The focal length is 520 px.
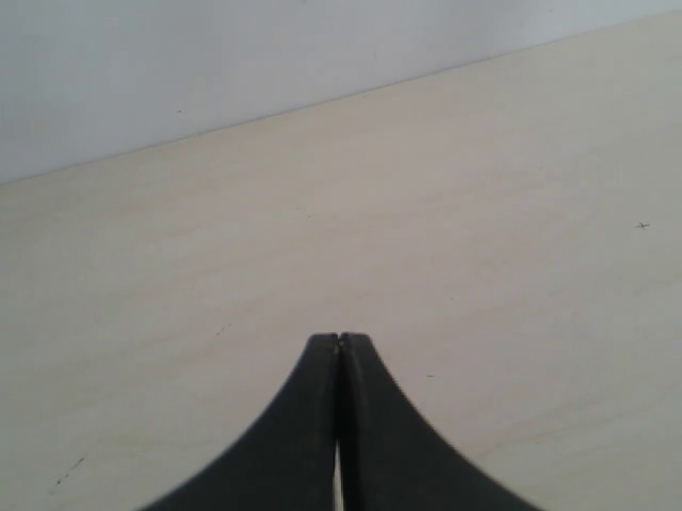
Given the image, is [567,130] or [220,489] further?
[567,130]

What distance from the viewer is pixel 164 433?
320 mm

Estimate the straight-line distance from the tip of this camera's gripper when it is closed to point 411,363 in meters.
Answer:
0.221

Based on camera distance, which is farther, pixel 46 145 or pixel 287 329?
pixel 46 145

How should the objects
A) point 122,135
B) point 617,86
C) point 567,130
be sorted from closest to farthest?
1. point 567,130
2. point 617,86
3. point 122,135

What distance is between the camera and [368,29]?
2.139ft

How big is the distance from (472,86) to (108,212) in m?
0.446

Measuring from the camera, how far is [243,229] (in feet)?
1.577

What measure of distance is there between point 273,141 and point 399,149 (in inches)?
6.21

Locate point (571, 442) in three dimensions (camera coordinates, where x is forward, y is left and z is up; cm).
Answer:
(27.4, -12.0, -10.9)

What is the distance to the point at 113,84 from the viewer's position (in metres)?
0.612

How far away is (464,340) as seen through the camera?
338 millimetres

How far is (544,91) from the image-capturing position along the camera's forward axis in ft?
1.991

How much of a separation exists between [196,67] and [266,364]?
1.352 ft

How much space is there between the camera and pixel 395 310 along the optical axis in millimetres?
368

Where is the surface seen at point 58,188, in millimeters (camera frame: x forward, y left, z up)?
(610, 324, 49)

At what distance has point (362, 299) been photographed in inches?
15.06

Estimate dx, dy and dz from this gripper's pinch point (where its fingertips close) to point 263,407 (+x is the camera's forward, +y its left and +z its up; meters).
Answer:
(0.203, 0.048, -0.076)

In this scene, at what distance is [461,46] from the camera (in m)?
0.698

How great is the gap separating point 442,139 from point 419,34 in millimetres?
196

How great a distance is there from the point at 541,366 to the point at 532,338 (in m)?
0.022

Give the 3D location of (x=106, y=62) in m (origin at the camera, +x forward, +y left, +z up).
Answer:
(0.597, 0.263, 0.191)

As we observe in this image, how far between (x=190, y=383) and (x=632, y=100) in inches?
20.17

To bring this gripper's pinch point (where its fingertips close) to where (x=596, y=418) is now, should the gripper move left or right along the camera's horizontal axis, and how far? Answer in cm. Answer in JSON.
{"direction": "right", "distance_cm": 13.5}

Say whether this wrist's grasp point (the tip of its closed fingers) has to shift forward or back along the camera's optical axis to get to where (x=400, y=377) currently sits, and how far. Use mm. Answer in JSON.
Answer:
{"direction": "forward", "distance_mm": 204}

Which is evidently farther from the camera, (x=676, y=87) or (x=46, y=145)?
(x=46, y=145)

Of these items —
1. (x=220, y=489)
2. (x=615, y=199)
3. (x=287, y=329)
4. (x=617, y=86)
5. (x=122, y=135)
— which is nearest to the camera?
(x=220, y=489)
